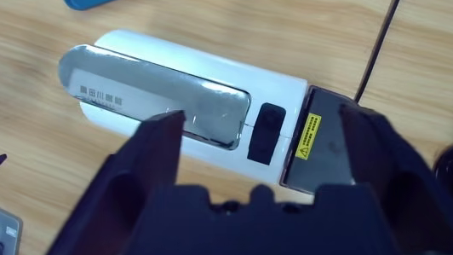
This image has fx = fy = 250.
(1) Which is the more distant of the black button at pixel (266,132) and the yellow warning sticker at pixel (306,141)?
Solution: The yellow warning sticker is farther.
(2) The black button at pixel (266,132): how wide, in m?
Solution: Best guess: 0.021 meters.
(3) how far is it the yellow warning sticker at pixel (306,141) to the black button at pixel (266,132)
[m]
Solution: Approximately 0.066 meters.
